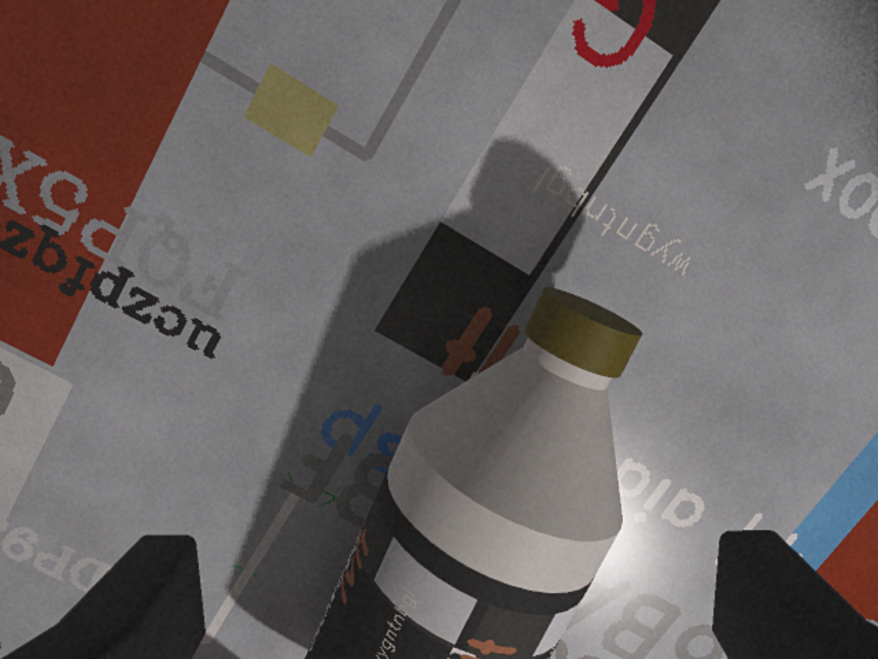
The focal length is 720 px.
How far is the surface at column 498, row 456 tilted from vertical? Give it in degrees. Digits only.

47

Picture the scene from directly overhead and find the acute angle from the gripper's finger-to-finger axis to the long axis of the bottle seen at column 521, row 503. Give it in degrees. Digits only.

66

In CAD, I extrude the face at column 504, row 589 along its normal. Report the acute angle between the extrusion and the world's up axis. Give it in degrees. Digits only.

1

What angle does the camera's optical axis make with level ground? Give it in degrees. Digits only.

73

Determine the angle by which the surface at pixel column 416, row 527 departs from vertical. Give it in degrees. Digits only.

43

